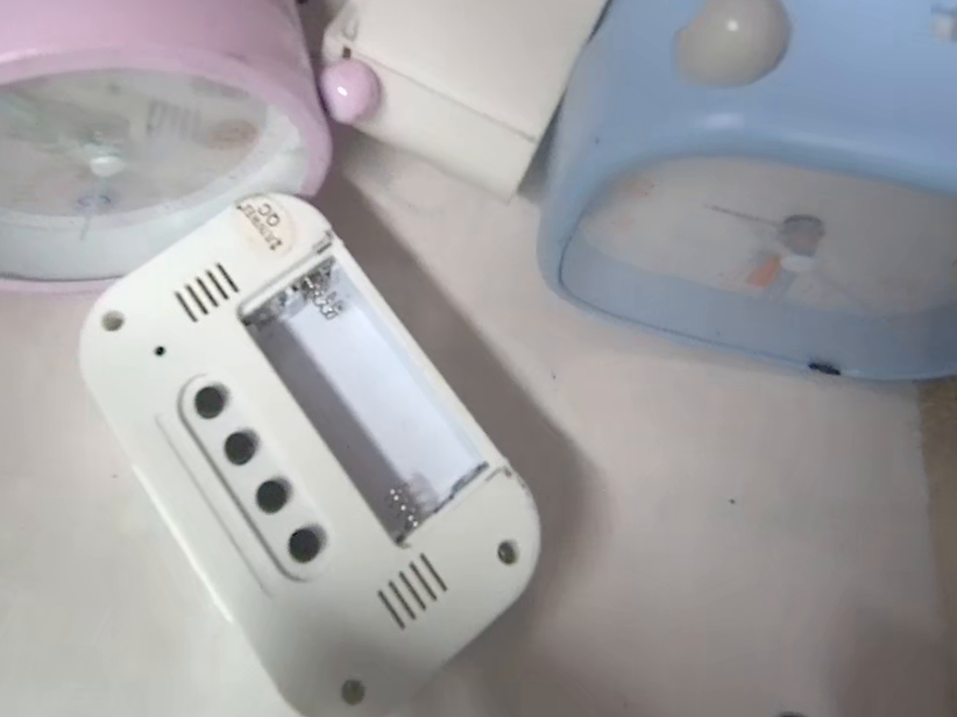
Counting the blue squarish clock at pixel 874,160 and the white rectangular alarm clock at pixel 306,462, how many lie further right in the image than the white rectangular alarm clock at pixel 306,462: none or one?
Answer: One.
A card covers exactly one half of the image, right or left. Which half must it be if the white rectangular alarm clock at pixel 306,462 is hidden?
Answer: Left.
After exchanging the two side halves of this picture, would the left half contain the blue squarish clock at pixel 874,160?
Answer: Yes.
